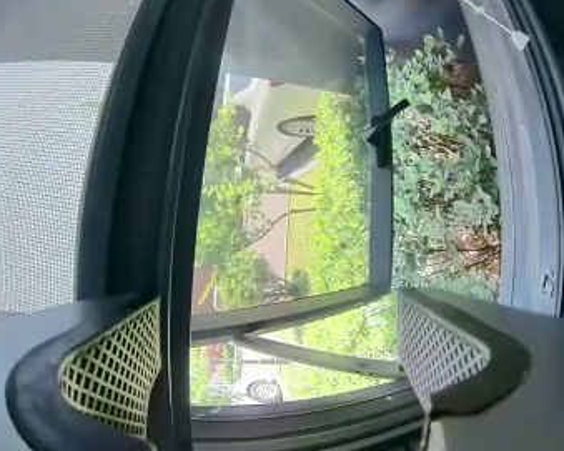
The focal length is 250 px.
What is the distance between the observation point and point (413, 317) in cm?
9.9

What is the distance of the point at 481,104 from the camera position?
1.305ft

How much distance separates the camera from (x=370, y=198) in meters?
0.54

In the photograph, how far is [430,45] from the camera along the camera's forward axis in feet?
1.56

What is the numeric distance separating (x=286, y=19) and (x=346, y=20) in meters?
0.20

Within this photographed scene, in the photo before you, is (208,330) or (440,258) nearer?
(208,330)

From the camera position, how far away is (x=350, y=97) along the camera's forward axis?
49.6 centimetres

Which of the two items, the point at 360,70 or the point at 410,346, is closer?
the point at 410,346

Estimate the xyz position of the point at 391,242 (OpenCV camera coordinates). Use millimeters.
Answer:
(233, 41, 520)

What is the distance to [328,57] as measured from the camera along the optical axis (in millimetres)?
449

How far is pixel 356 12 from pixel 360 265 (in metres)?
0.59

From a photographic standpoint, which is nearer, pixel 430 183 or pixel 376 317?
pixel 430 183

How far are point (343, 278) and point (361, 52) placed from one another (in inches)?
21.37

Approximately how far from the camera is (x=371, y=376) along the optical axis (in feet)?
0.82

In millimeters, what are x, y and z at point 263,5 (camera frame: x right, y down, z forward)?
(-36, -391, 344)

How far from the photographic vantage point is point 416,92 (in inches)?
21.40

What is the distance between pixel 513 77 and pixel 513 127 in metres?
0.07

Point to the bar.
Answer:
(187,77)
